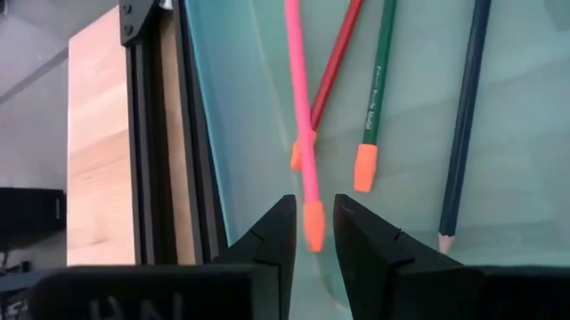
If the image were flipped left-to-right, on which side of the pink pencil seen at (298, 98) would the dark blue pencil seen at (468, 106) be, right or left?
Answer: left
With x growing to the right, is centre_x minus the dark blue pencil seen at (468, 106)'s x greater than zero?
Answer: no
